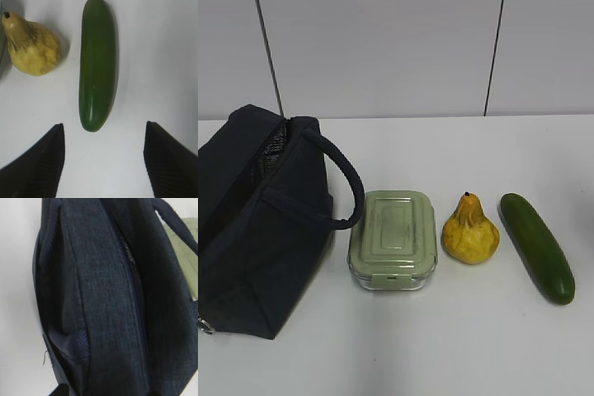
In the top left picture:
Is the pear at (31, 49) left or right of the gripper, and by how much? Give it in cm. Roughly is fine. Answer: left 8 centimetres
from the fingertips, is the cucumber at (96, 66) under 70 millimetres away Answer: no
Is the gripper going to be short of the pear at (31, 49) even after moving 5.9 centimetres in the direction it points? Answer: yes
